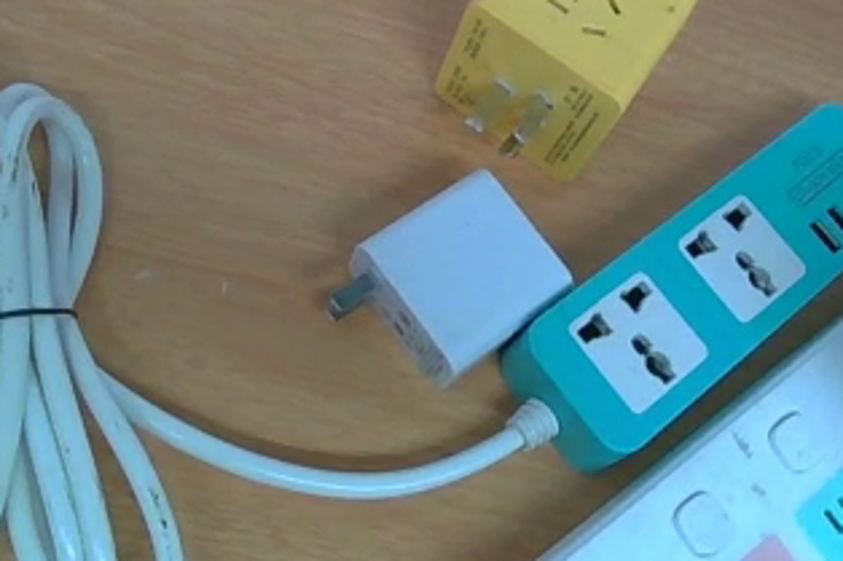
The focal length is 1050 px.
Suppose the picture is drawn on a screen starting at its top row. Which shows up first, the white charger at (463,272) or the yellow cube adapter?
the yellow cube adapter
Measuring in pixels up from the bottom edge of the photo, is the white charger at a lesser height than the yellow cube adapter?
yes
